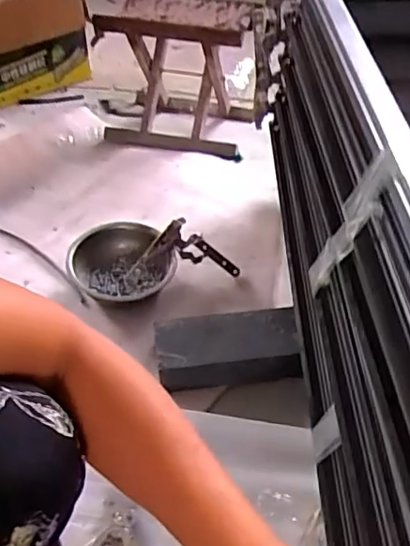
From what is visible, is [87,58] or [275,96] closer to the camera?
[275,96]

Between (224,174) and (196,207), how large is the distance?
0.179 m

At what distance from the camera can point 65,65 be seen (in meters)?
1.637

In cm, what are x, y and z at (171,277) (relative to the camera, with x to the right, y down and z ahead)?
(-5.9, 1.0, 102.7)

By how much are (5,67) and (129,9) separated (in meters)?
0.343

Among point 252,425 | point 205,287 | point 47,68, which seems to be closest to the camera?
point 252,425

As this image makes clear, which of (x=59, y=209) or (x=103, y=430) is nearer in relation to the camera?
(x=103, y=430)

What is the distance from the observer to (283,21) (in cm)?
103.4

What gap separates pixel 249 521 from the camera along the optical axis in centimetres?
35.8

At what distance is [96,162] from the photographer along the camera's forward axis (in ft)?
4.370

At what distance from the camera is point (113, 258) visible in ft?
3.547

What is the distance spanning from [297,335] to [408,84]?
0.518 m

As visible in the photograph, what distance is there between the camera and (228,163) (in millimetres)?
1383

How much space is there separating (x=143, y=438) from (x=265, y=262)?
0.753 metres

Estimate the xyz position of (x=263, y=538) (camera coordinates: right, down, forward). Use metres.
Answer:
(0.037, 0.170, 0.355)

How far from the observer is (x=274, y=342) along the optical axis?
2.880ft

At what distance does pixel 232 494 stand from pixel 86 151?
1.121 m

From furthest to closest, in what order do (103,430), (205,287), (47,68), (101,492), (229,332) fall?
(47,68), (205,287), (229,332), (101,492), (103,430)

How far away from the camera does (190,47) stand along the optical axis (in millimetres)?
1882

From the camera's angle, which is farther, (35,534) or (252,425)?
(252,425)

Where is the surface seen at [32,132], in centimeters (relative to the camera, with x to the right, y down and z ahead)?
(-41.9, -33.4, 149.5)

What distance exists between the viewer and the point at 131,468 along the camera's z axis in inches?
14.73

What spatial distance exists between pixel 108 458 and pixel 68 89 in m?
1.436
